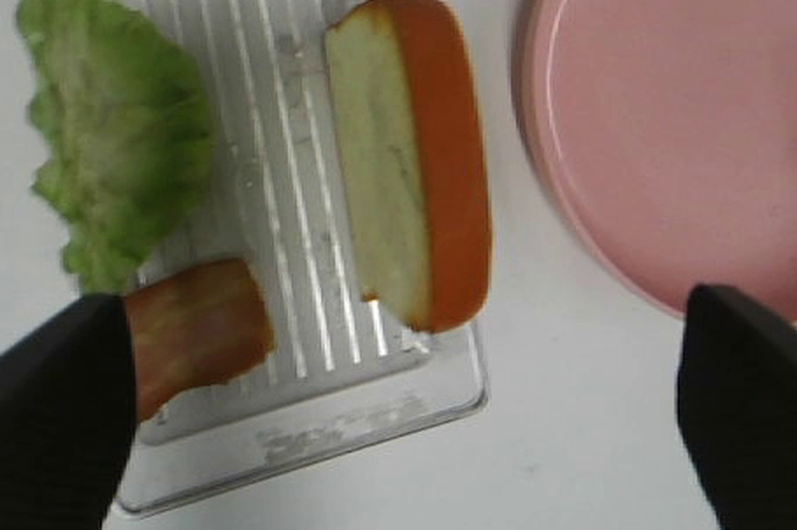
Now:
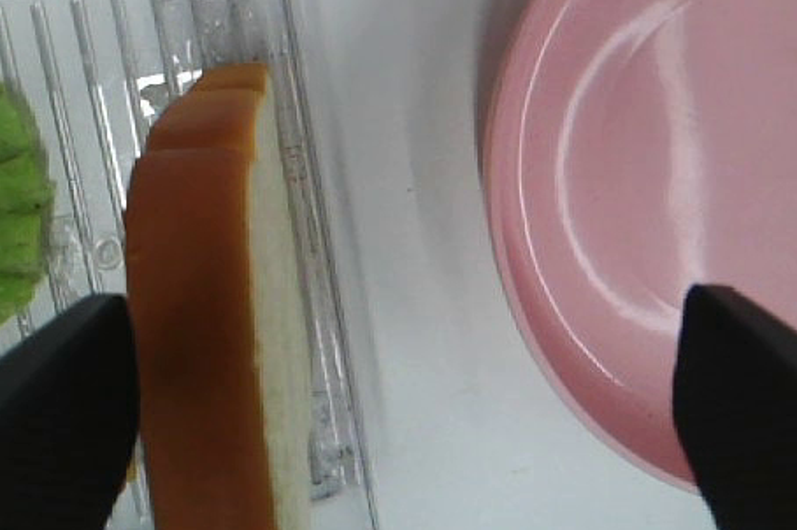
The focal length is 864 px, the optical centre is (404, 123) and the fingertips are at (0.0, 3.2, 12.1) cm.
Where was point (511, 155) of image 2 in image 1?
[542, 94]
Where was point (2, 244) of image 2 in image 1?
[177, 163]
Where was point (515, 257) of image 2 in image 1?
[556, 165]
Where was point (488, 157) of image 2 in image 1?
[523, 102]
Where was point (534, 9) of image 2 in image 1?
out of view
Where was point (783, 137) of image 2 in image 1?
[718, 77]
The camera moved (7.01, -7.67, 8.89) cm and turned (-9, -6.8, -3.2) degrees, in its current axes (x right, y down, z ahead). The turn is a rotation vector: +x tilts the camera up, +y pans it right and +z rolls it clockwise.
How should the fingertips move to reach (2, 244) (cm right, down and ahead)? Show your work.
Match in image 1: (177, 163)
Lens distortion: small
Corrected for the turn = (177, 163) rotated by (9, 6.8, 3.2) degrees = (285, 18)
Shift in x = 285 - 2 = 283 px
Pixels from centre = 285 - 404 = -119 px
Depth = (focal length * move right - pixels from centre * move ahead) / shift = (864 * 7.01 - (-119) * 8.89) / 283 = (6056.64 - (-1057.91)) / 283 = 7114.55 / 283 = 25.1 cm
Right of the camera = (x - centre x) * depth / focal length = (2 - 404) * 25.1 / 864 = -11.7 cm
Down from the camera = (y - centre y) * depth / focal length = (244 - 123) * 25.1 / 864 = 3.5 cm
From the fingertips = (right, down, depth) - fingertips = (-11.7, 3.5, 25.1) - (0.0, 3.2, 12.1) = (-11.7, 0.3, 13.0) cm
Between the fingers? no
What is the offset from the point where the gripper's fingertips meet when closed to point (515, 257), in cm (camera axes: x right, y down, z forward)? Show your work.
Match in image 1: (556, 165)
Lens distortion: small
Corrected for the turn = (556, 165) rotated by (9, 6.8, 3.2) degrees = (667, 40)
Shift in y = 40 - 257 = -217 px
Pixels from centre = 40 - 123 = -83 px
Depth = (focal length * move down - pixels from centre * move ahead) / shift = (864 * (-7.67) - (-83) * 8.89) / (-217) = (-6626.88 - (-737.87)) / (-217) = -5889.01 / (-217) = 27.1 cm
Right of the camera = (x - centre x) * depth / focal length = (515 - 404) * 27.1 / 864 = 3.5 cm
Down from the camera = (y - centre y) * depth / focal length = (257 - 123) * 27.1 / 864 = 4.2 cm
From the fingertips = (right, down, depth) - fingertips = (3.5, 4.2, 27.1) - (0.0, 3.2, 12.1) = (3.5, 1.0, 15.0) cm
Between the fingers? no
